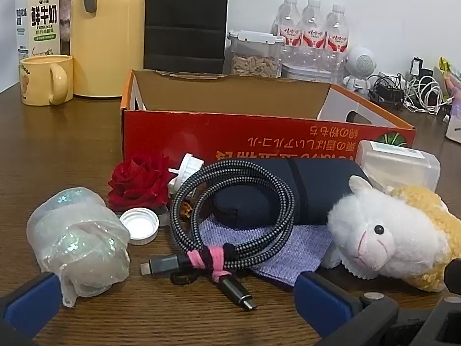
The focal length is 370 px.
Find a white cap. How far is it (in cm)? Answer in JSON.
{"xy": [190, 165], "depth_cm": 31.6}
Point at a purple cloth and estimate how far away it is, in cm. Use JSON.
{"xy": [307, 245], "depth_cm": 25.9}
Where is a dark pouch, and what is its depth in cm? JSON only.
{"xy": [318, 180], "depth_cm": 28.8}
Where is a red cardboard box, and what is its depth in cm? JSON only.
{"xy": [212, 118], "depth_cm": 33.4}
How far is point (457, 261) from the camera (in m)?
0.154
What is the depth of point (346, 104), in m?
0.511
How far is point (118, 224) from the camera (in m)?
0.217
